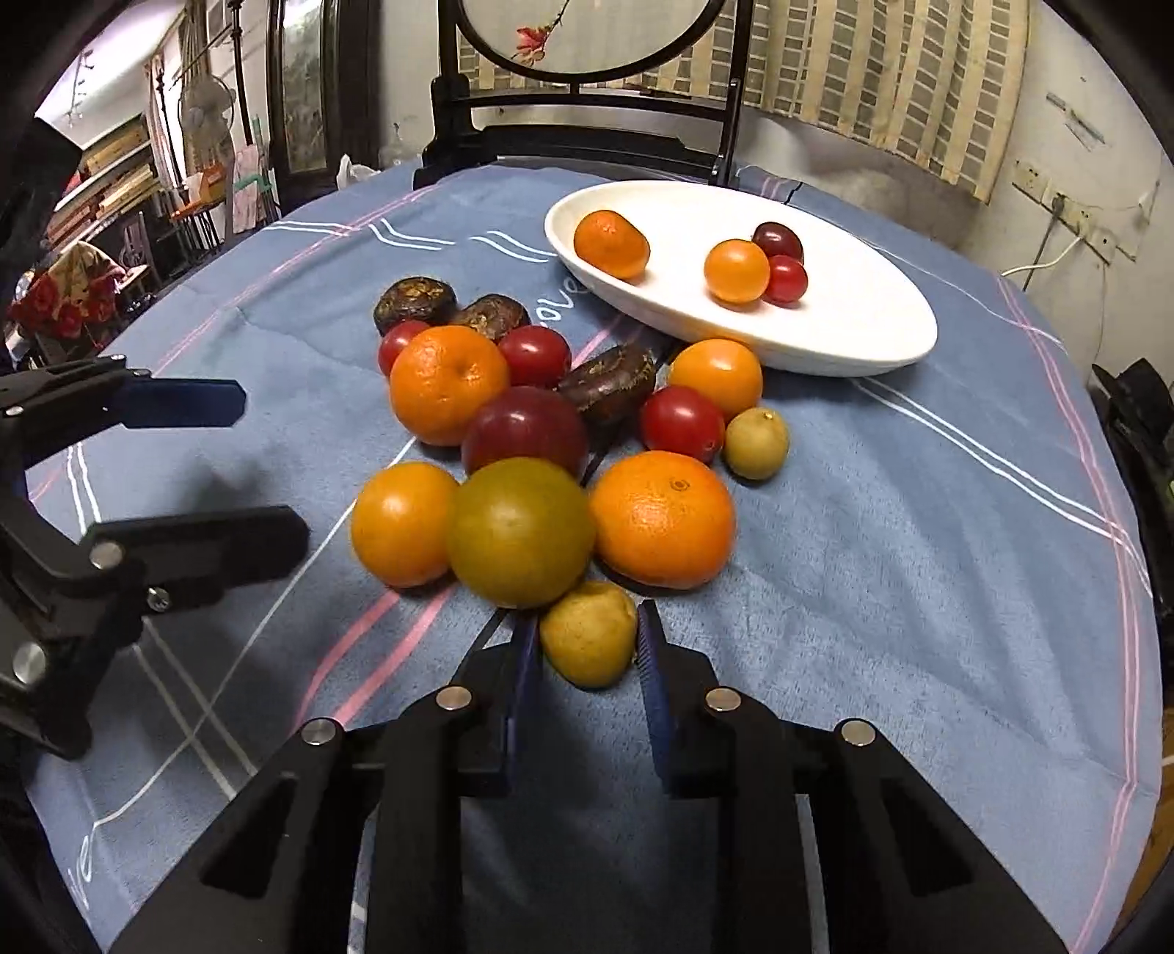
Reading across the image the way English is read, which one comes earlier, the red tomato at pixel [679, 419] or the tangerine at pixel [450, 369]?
the tangerine

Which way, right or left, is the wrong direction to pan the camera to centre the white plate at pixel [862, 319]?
left

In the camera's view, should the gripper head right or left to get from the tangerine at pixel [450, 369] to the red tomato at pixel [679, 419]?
right

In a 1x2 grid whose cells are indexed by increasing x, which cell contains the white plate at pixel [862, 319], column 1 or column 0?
column 1

